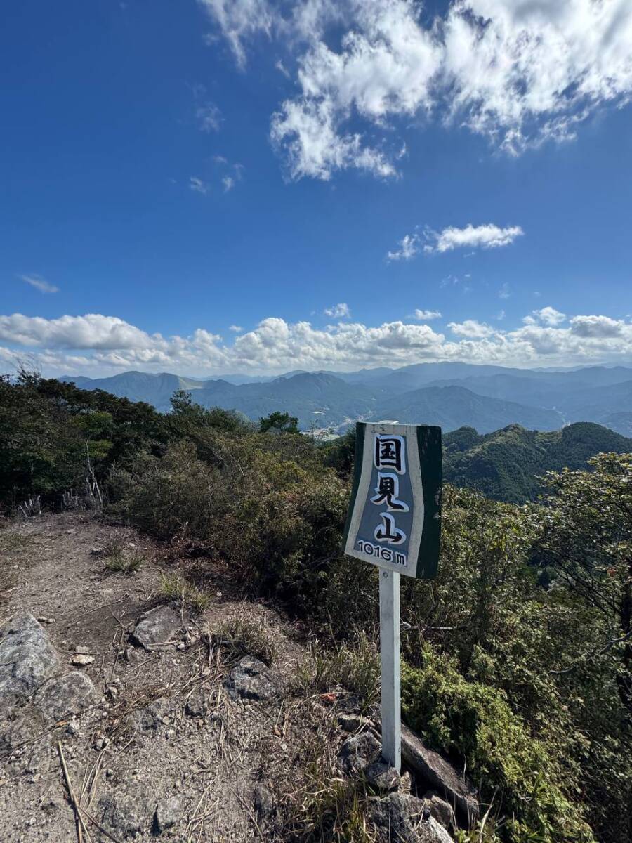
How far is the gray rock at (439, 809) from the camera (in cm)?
225.4
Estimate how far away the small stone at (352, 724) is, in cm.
284.6
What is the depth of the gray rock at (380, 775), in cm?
230.3
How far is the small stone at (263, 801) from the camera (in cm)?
240.2
